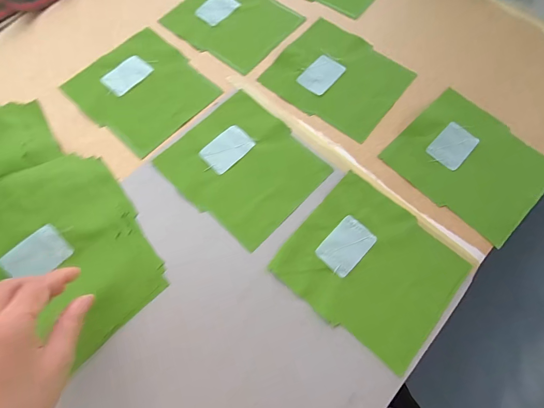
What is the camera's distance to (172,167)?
1.246ft

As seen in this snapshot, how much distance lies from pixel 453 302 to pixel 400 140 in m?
0.192

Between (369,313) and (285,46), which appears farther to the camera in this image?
(285,46)

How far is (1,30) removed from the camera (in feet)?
1.460

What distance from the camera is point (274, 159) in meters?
0.385

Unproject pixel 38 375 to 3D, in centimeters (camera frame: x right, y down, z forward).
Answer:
(-16.6, 12.1, 22.4)

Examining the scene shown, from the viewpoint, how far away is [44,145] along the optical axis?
1.237 ft

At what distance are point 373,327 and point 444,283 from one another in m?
0.089

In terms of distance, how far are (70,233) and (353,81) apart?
38.3 cm

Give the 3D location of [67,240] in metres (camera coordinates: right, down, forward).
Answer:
(-0.217, 0.039, 0.336)

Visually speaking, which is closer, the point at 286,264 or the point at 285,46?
the point at 286,264

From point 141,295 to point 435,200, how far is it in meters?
0.351

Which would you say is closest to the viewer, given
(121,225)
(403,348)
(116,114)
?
(403,348)

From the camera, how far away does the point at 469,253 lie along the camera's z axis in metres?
0.343

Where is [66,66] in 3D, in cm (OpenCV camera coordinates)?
(-28.0, -18.7, 43.0)

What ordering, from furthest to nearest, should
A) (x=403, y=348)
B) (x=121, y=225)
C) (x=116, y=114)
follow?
(x=116, y=114) > (x=121, y=225) > (x=403, y=348)

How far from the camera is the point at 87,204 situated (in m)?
0.352

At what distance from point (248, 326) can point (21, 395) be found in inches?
7.01

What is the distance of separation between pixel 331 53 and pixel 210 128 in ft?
0.654

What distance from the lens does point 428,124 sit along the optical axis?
387mm

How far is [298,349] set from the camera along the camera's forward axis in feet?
1.022

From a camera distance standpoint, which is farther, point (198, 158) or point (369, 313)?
point (198, 158)

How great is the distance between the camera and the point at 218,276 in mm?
331
